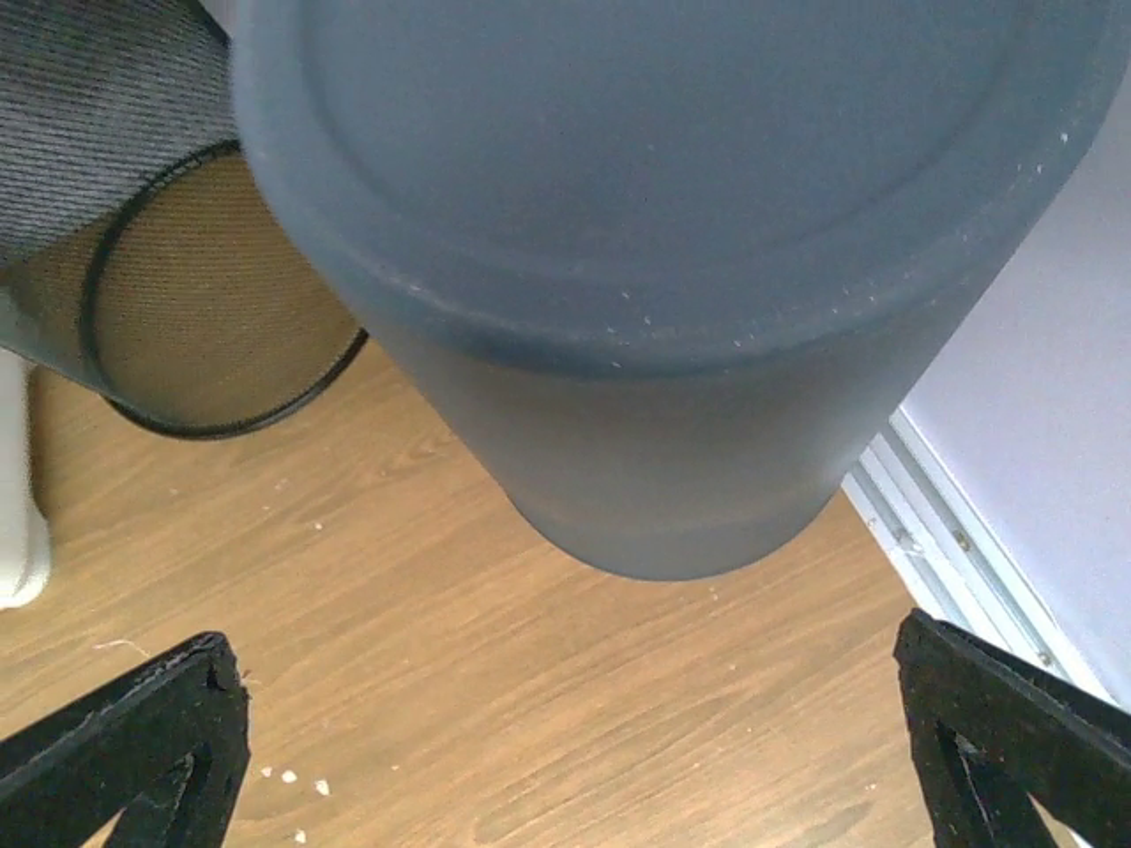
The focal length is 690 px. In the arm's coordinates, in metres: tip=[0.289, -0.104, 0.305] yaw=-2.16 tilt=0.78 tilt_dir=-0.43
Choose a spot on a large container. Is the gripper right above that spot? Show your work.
Large container: at (665, 246)
Where the gripper would land: (657, 650)
Error right in the image ≈ 0.016 m
Error up in the image ≈ 0.071 m
Image right, in the arm's axes = (cos(yaw), sin(yaw)) = (cos(-2.16), sin(-2.16)) = (-0.556, -0.831)
Image up, in the arm's axes = (-sin(yaw), cos(yaw)) = (0.831, -0.556)
Move = error right × image right + error up × image up = 0.016 × (-0.556, -0.831) + 0.071 × (0.831, -0.556) = (0.050, -0.053) m
New position = tip + move = (0.289, -0.104) + (0.050, -0.053) = (0.339, -0.157) m
Length of the move = √(0.050² + (-0.053)²) = 0.073 m
Lined up (within 0.02 m)? 0.073 ≥ 0.02, so no
